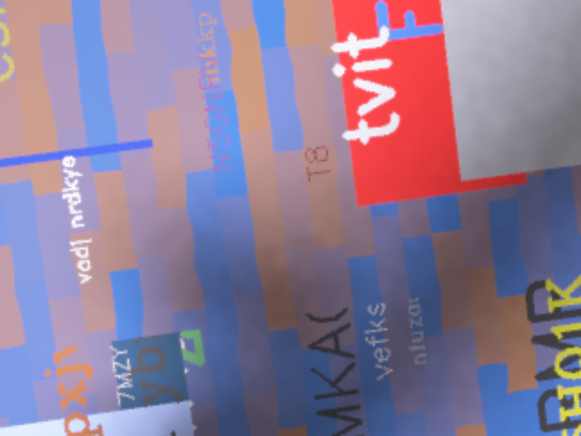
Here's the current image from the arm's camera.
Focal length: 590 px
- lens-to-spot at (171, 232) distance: 26.5 centimetres.
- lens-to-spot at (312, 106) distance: 28.1 centimetres.
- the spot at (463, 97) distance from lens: 29.5 centimetres.
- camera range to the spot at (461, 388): 28.4 centimetres.
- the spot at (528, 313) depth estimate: 29.3 centimetres.
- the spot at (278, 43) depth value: 28.0 centimetres.
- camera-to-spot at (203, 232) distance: 26.7 centimetres.
